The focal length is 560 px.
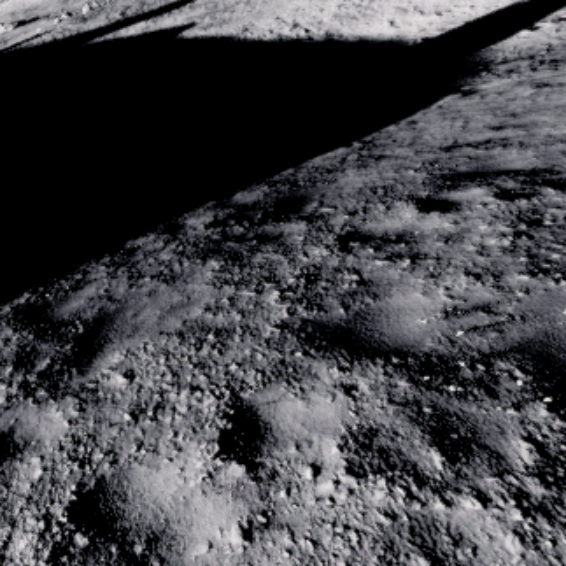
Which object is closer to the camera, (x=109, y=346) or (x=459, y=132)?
(x=109, y=346)

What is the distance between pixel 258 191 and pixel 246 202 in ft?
2.40

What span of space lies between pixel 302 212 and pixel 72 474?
5169 mm

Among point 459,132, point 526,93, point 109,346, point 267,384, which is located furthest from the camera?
point 526,93

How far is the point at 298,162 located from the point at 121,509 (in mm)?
10135

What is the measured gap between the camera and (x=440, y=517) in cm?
279

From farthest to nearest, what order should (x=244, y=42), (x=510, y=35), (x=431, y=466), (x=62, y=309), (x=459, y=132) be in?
(x=244, y=42)
(x=510, y=35)
(x=459, y=132)
(x=62, y=309)
(x=431, y=466)

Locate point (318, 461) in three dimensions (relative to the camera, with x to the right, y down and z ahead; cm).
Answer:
(18, 102, 326)

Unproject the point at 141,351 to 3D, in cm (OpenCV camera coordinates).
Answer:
(-130, 62, 494)

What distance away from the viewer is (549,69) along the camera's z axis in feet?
51.7

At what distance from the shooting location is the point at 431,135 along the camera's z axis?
11.4 m

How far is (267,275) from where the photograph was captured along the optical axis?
6.00 meters

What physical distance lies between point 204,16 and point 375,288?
57.0 metres

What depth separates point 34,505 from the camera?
11.4ft

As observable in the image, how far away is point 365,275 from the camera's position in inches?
212

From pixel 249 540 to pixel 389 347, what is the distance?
1.76m

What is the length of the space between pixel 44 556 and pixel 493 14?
3113cm

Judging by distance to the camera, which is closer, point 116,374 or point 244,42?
point 116,374

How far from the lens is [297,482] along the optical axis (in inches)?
124

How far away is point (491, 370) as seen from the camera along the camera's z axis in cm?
362

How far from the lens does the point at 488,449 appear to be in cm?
310

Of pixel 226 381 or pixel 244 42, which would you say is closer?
pixel 226 381

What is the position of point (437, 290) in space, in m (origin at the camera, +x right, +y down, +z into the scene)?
(1.20, 0.06, 4.77)
